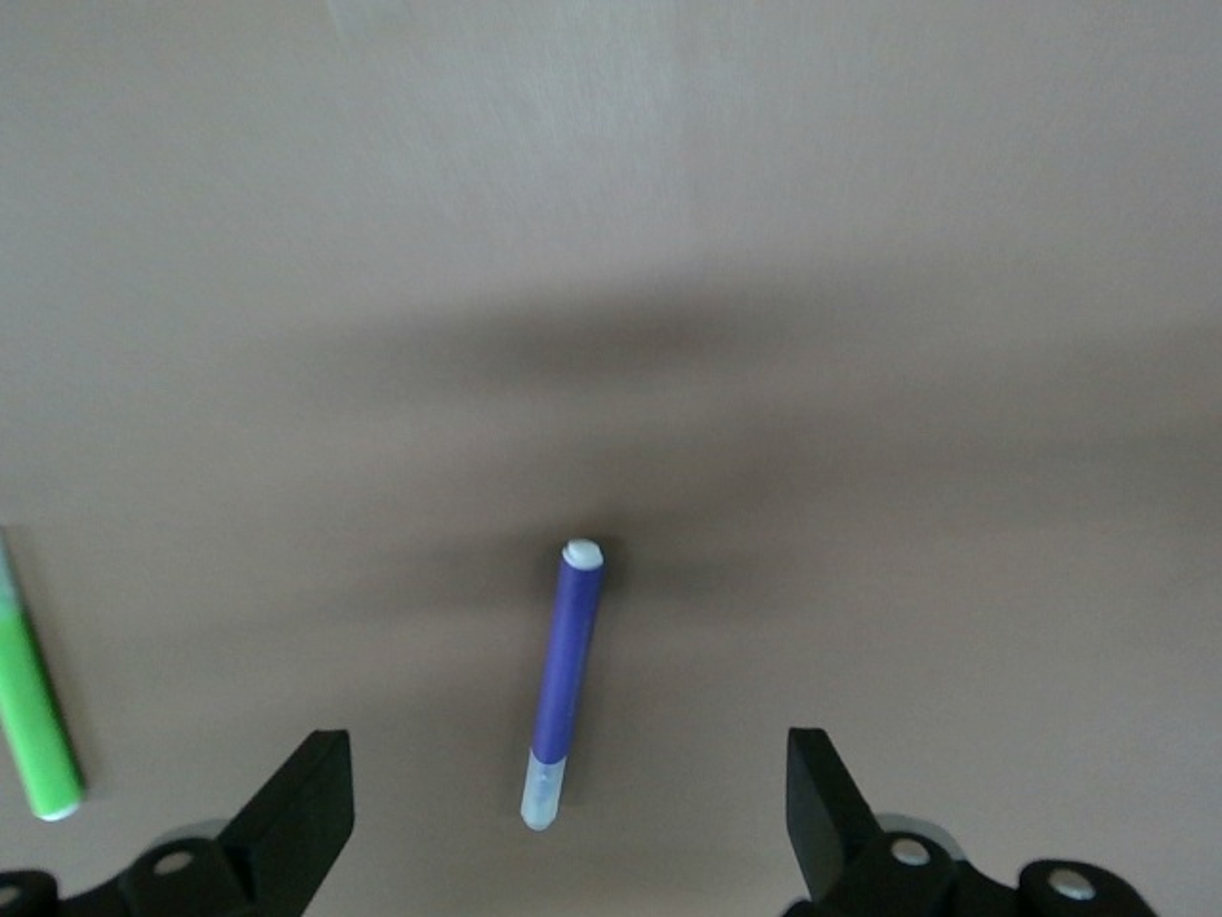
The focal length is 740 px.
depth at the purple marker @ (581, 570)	268 mm.
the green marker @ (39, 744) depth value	292 mm.
